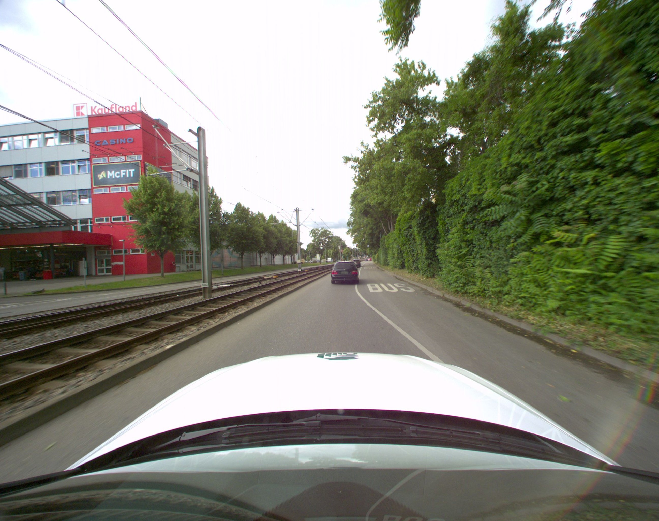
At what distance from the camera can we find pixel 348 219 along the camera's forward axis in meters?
64.5

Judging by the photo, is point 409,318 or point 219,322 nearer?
point 219,322

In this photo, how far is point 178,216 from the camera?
27307mm

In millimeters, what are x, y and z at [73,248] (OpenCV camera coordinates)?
(-36744, -1470, 34719)

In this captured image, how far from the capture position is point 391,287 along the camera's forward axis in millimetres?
13256

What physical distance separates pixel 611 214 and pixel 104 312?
12.3 metres

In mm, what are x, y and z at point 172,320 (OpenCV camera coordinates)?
(-4377, 1654, 6674)

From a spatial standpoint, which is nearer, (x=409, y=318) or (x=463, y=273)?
(x=409, y=318)

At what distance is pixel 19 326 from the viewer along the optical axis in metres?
6.17

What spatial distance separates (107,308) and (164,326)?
16.6 feet

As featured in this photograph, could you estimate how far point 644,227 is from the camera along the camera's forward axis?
3337mm

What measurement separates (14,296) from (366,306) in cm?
2505

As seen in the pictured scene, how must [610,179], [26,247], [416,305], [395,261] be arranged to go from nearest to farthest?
[610,179] < [416,305] < [395,261] < [26,247]

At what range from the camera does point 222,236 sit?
3490 cm

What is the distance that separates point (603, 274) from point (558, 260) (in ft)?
2.04

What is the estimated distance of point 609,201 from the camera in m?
3.85

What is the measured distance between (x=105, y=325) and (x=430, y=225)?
15103 millimetres

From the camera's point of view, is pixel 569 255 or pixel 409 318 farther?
pixel 409 318

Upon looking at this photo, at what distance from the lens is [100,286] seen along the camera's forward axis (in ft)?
69.3

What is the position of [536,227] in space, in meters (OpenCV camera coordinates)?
(4.13, -0.64, 5.03)

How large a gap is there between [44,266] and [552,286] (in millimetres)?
47187

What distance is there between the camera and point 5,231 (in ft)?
96.5

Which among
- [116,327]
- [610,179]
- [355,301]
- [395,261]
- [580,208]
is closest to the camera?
[610,179]
